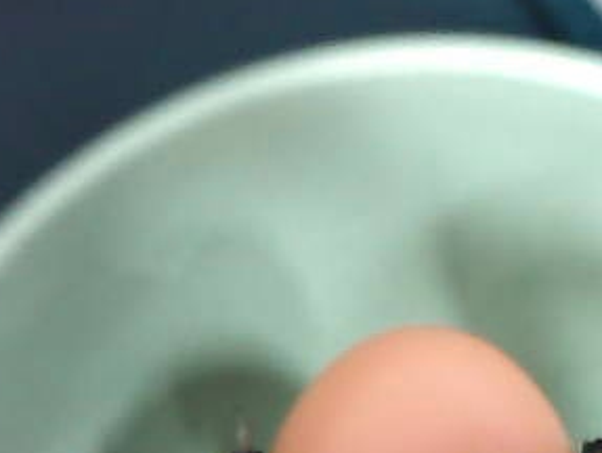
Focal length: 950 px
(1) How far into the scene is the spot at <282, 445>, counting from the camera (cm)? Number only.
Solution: 12.0
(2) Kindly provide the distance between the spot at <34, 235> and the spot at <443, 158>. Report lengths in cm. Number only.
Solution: 5.3
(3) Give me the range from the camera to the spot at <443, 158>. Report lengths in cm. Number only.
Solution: 13.1
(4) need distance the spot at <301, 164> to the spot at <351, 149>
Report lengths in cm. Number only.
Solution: 0.7
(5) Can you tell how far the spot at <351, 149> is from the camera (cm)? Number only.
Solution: 12.9
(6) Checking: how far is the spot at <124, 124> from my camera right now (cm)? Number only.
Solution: 17.8
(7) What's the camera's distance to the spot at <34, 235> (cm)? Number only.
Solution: 11.6
